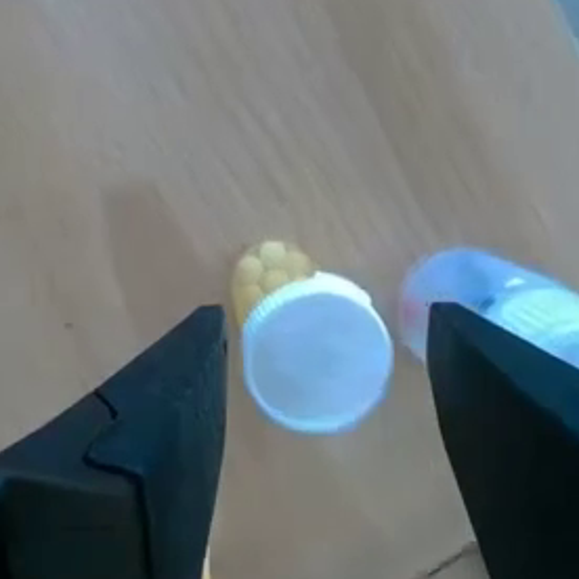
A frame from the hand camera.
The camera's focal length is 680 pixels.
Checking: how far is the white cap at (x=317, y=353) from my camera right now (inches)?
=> 4.6 inches
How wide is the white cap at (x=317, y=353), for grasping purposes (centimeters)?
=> 2.5 centimeters
